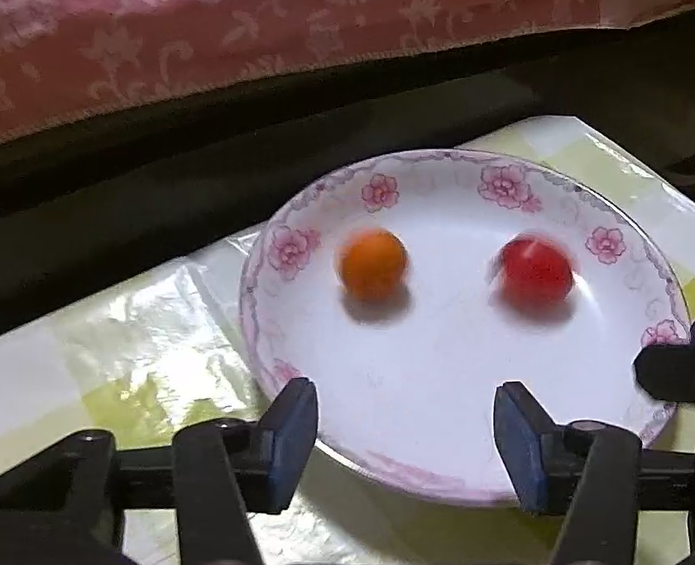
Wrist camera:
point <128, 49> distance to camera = 0.239 m.
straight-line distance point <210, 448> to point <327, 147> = 0.237 m.
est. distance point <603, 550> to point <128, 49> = 0.252 m.
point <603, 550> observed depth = 0.064 m.
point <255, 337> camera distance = 0.227 m.
